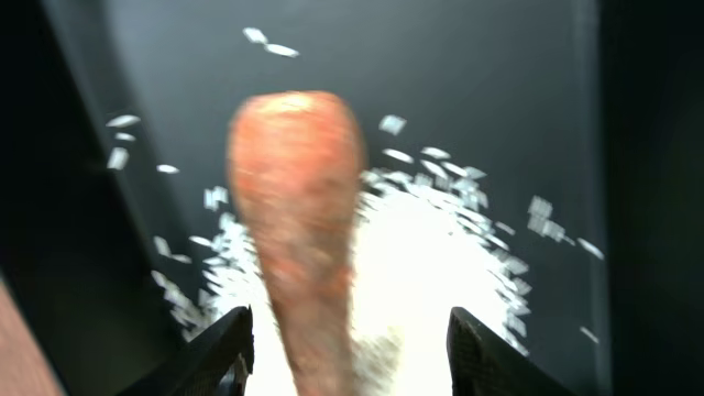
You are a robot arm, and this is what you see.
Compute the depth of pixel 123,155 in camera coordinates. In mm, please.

~113 millimetres.

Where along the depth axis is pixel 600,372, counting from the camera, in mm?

~163 millimetres.

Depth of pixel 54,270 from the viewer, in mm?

~94 millimetres.

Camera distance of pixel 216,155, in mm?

~118 millimetres.

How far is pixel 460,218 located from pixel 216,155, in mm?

~91 millimetres.

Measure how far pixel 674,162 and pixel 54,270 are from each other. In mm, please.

~184 millimetres.

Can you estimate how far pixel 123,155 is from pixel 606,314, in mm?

~196 millimetres.

